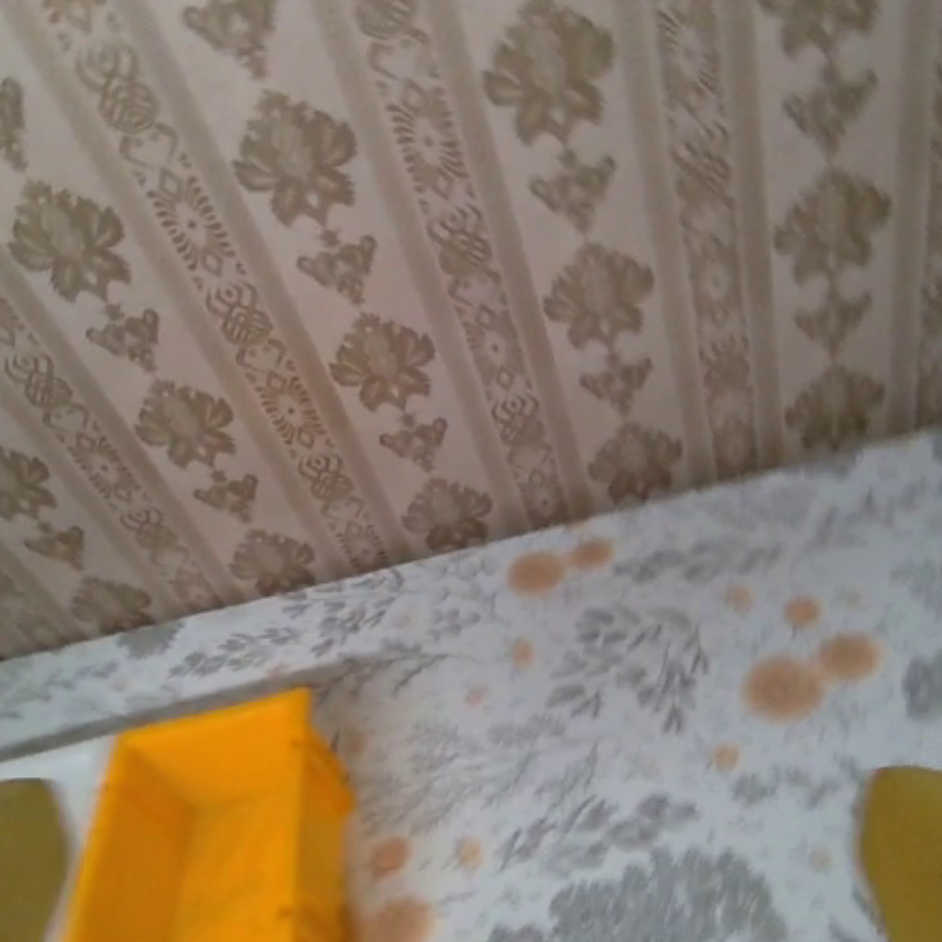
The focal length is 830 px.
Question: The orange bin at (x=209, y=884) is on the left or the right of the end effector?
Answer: Left

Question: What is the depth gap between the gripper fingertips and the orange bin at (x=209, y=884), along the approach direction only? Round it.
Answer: 26 centimetres

